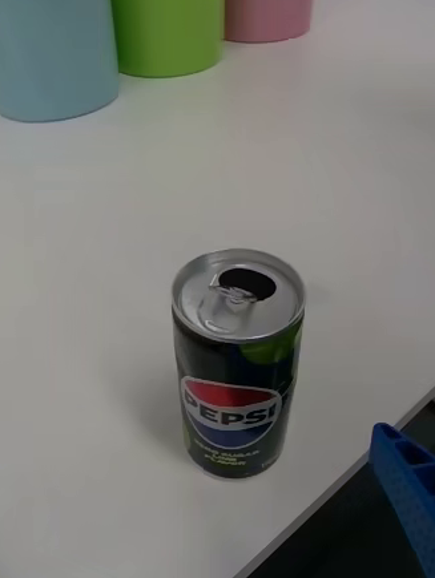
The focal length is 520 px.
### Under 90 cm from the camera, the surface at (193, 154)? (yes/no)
yes

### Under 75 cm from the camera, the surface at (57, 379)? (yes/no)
yes

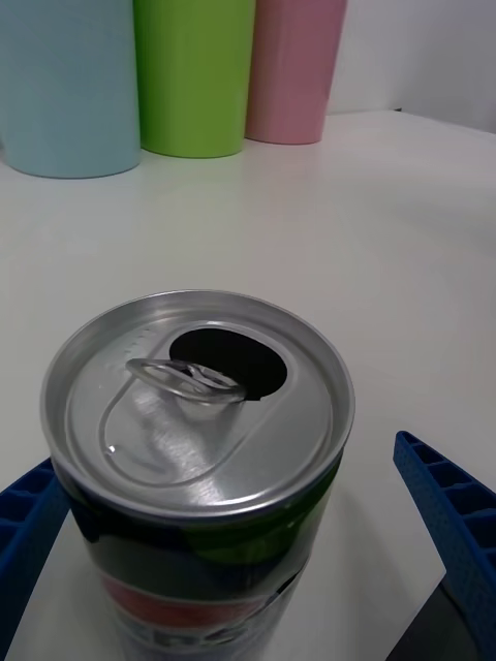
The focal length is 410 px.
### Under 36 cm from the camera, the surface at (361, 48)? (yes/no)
no

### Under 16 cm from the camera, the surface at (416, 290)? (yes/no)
no

